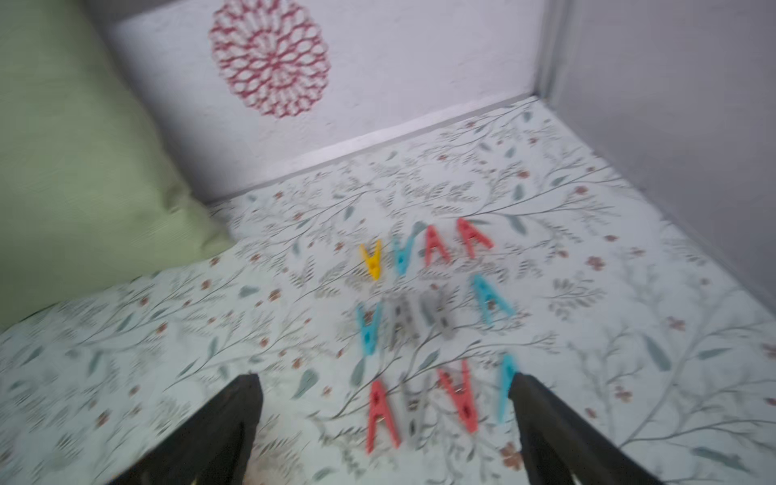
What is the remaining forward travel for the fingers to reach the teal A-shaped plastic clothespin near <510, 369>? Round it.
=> 12 centimetres
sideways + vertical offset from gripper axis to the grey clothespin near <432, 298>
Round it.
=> 5 centimetres right, 12 centimetres down
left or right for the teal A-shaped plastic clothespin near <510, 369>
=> right
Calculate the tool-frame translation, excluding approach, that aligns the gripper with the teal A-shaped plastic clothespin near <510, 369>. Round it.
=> 12 centimetres right, 14 centimetres down
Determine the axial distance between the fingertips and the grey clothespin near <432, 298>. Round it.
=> 20 centimetres
